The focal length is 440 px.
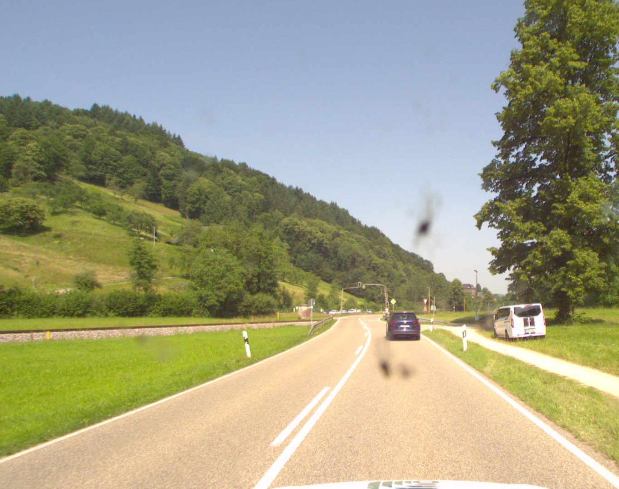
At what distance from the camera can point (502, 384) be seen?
331 inches

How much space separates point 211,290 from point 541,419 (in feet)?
243

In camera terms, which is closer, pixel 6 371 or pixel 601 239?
pixel 6 371

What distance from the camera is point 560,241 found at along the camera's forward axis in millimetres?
29126

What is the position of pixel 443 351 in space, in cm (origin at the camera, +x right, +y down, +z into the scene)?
(535, 413, 1650)

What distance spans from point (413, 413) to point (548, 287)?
97.1ft

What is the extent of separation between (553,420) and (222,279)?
75.4 metres

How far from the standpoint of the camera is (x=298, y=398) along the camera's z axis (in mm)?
8123

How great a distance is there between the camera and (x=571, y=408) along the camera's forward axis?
5.83m

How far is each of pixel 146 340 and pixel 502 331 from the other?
23767 mm

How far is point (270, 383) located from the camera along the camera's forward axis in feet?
33.9

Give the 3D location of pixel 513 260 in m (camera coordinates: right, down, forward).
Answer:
(16.58, 1.01, 33.61)

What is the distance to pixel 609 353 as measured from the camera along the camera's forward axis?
40.6 feet

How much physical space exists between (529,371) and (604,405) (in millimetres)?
4054

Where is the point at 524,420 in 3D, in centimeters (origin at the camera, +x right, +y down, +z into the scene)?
(305, 244, 558)

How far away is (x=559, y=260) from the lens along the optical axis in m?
31.8

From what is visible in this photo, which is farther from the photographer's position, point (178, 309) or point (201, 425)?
point (178, 309)

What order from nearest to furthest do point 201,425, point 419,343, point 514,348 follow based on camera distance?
point 201,425 → point 514,348 → point 419,343

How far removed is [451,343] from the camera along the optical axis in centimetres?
1960

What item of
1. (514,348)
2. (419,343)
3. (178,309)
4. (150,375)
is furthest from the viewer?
(178,309)

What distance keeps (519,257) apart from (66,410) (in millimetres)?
32567

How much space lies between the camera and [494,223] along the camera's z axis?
37.3m

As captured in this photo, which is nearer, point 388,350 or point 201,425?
point 201,425
